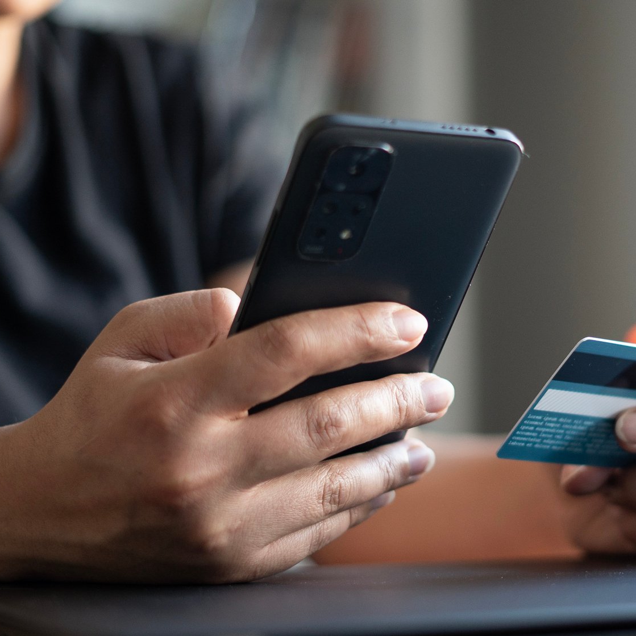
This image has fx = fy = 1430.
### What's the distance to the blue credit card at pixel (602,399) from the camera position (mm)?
537

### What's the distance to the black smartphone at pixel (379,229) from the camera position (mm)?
434

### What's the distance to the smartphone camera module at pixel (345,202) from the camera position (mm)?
422

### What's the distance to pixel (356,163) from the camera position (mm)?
416

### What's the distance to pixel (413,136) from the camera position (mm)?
417

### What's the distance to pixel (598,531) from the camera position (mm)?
635

